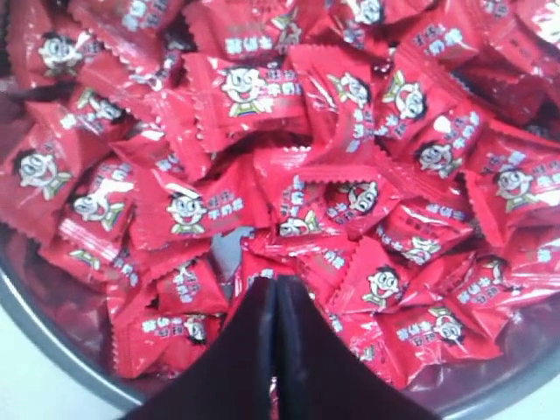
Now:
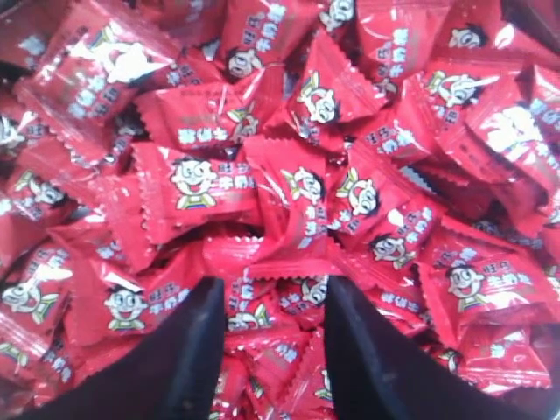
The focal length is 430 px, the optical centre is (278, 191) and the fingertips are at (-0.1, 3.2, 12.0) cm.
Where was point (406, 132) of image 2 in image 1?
[453, 31]
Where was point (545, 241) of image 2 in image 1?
out of view
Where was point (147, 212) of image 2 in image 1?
[201, 122]
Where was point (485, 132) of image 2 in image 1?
[536, 24]
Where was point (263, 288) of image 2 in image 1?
[313, 195]
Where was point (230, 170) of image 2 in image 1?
[277, 77]
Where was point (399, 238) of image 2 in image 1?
[446, 144]
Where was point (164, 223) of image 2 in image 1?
[218, 132]
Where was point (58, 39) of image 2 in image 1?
out of view
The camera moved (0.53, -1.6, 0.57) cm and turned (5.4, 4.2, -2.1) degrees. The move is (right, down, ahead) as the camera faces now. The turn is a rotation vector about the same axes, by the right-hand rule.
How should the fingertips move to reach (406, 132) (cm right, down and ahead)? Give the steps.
Same point in image 1: (453, 31)
Lens distortion: small
With the camera's turn undone = (453, 31) rotated by (-5.4, -4.2, 2.1) degrees = (418, 85)
Parallax in y = 85 - 132 = -47 px
Pixels from centre = 85 - 191 = -106 px
Depth = (focal length * move down - pixels from centre * move ahead) / parallax = (430 * (-1.6) - (-106) * 0.57) / (-47) = (-688 - (-60.42)) / (-47) = -627.58 / (-47) = 13.4 cm
Right of the camera = (x - centre x) * depth / focal length = (406 - 278) * 13.4 / 430 = 4.0 cm
Down from the camera = (y - centre y) * depth / focal length = (132 - 191) * 13.4 / 430 = -1.8 cm
From the fingertips = (right, down, depth) - fingertips = (4.0, -1.8, 13.4) - (-0.1, 3.2, 12.0) = (4.1, -5.0, 1.4) cm
Between the fingers? no
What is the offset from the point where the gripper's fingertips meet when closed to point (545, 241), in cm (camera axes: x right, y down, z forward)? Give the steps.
Same point in image 1: out of view, so can't triangulate
Depth: about 14.1 cm
Right of the camera: about 8.6 cm
Down from the camera: about 1.6 cm
From the fingertips = (right, down, depth) - fingertips = (8.6, 1.6, 14.1) - (-0.1, 3.2, 12.0) = (8.7, -1.6, 2.1) cm
Between the fingers? no
